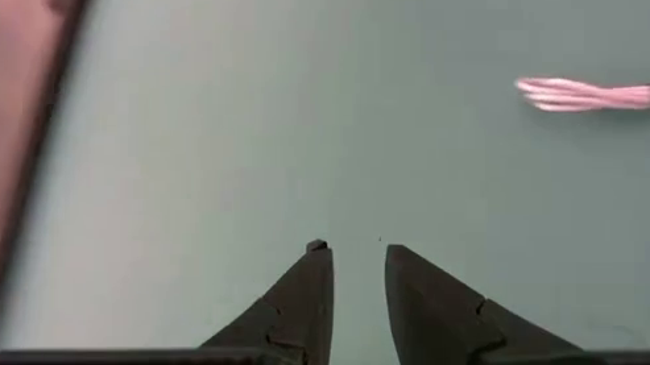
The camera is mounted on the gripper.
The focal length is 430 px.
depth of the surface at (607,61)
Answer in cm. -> 24.4cm
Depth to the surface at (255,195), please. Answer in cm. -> 31.2cm
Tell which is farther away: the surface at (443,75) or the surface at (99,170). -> the surface at (99,170)
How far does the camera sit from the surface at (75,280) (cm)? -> 36.0cm
